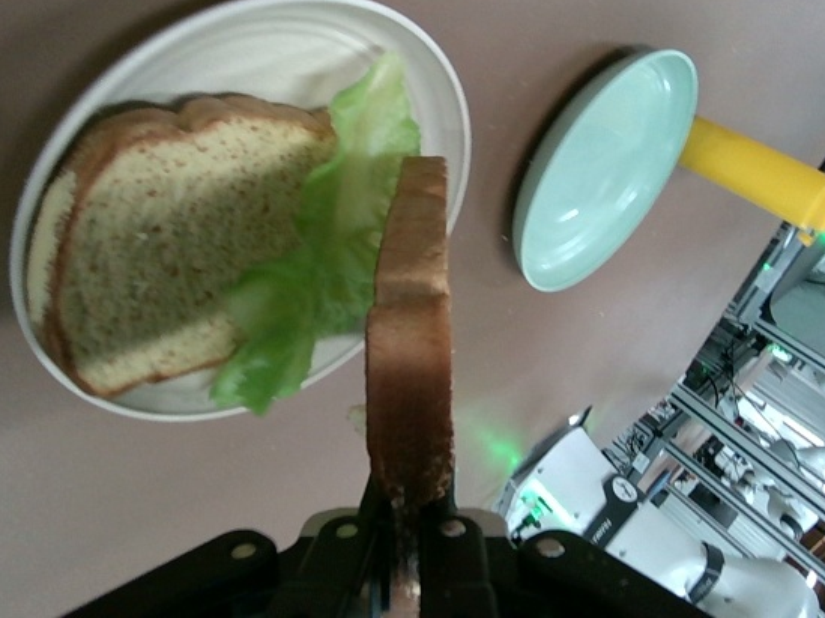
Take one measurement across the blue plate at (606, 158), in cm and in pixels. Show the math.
Physical span ≈ 19.2 cm
Edges: (525, 279), (677, 51)
Span in pixels = √((677 − 525)² + (279 − 51)²) = 274 px
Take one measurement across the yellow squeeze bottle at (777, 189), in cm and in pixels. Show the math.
Physical span ≈ 4.4 cm
Edges: (766, 209), (795, 162)
Span in pixels = √((795 − 766)² + (209 − 162)²) = 55 px
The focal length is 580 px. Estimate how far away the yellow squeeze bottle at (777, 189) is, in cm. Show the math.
Depth = focal length × physical span / span in pixels = 580 × 4.4 / 55 = 46.4 cm
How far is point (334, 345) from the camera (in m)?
0.316
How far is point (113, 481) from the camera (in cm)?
29.1
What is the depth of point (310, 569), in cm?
10.1
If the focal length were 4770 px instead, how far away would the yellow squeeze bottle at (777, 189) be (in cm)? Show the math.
Depth = focal length × physical span / span in pixels = 4770 × 4.4 / 55 = 381.6 cm
